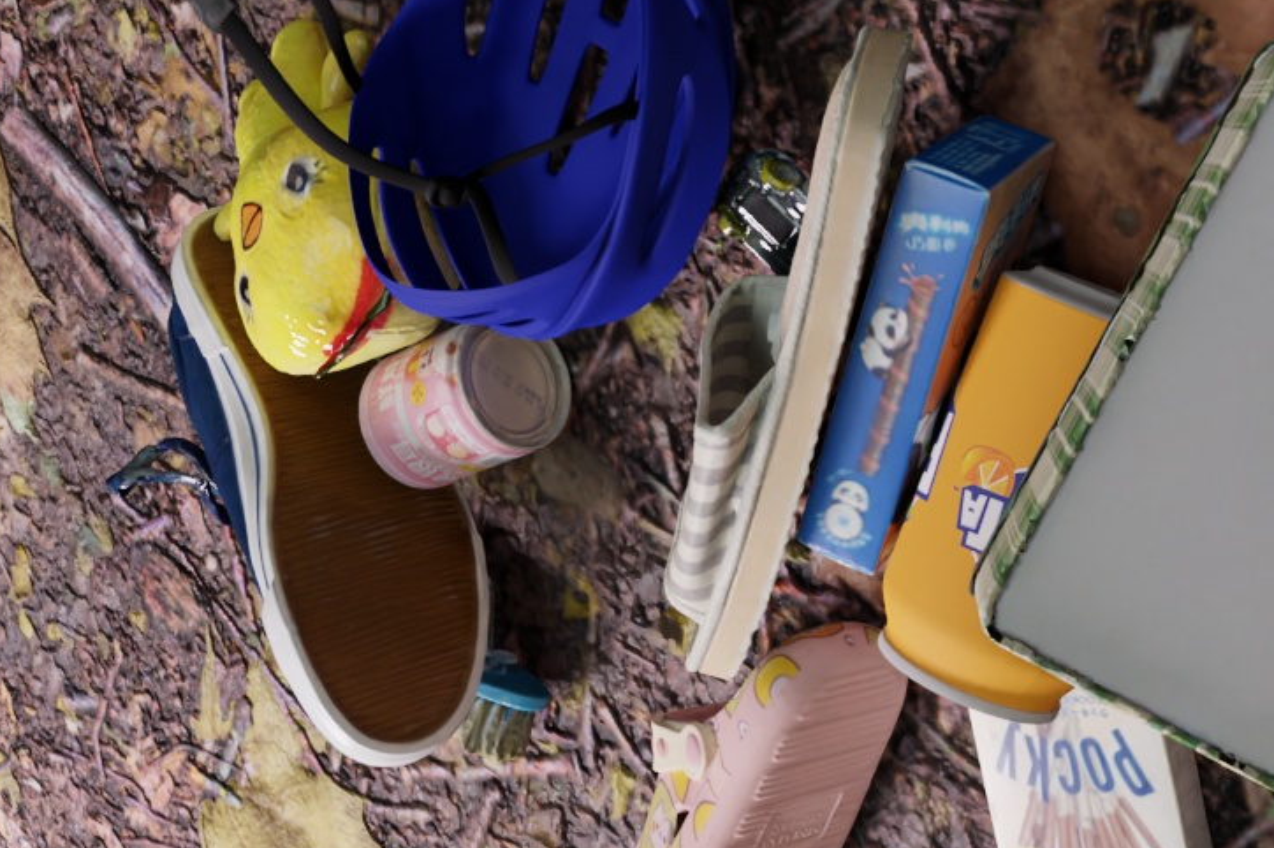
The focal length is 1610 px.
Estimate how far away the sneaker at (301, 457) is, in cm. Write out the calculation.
Edges: (209, 210), (407, 764)
Physical size parallel to the image plane ≈ 28.7 cm
Size in pixels = √((407 − 209)² + (764 − 210)²) = 588 px
Distance from the camera = focal length × physical size ÷ size in pixels = 1610 × 28.7 ÷ 588 = 78.6 cm
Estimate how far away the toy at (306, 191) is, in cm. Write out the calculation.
Edges: (283, 26), (405, 348)
Physical size parallel to the image plane ≈ 16.1 cm
Size in pixels = √((405 − 283)² + (348 − 26)²) = 344 px
Distance from the camera = focal length × physical size ÷ size in pixels = 1610 × 16.1 ÷ 344 = 75.4 cm
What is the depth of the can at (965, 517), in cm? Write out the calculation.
Edges: (1022, 269), (967, 708)
Physical size parallel to the image plane ≈ 15.2 cm
Size in pixels = √((1022 − 967)² + (708 − 269)²) = 442 px
Distance from the camera = focal length × physical size ÷ size in pixels = 1610 × 15.2 ÷ 442 = 55.4 cm
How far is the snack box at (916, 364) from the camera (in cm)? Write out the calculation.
Edges: (1000, 119), (824, 558)
Physical size parallel to the image plane ≈ 17.1 cm
Size in pixels = √((1000 − 824)² + (558 − 119)²) = 473 px
Distance from the camera = focal length × physical size ÷ size in pixels = 1610 × 17.1 ÷ 473 = 58.2 cm
